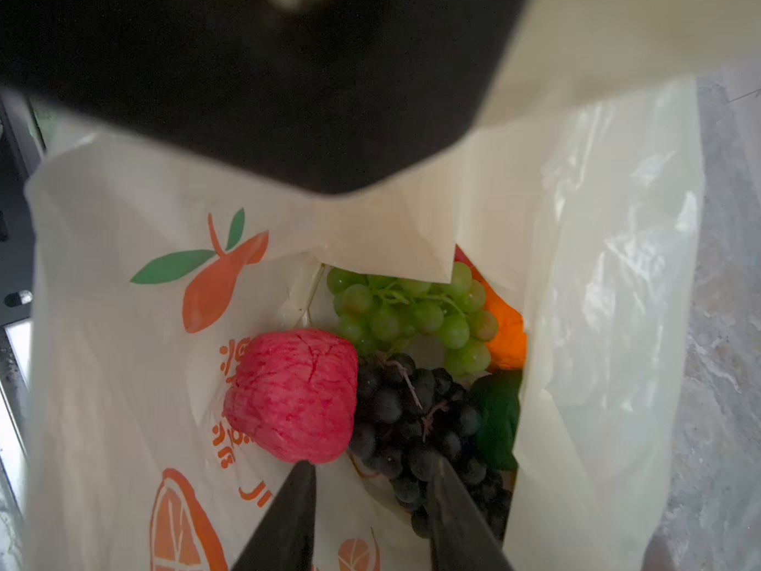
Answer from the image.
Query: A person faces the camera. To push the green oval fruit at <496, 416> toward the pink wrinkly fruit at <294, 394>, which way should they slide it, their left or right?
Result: right
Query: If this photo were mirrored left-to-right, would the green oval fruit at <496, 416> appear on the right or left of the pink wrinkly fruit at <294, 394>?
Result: left
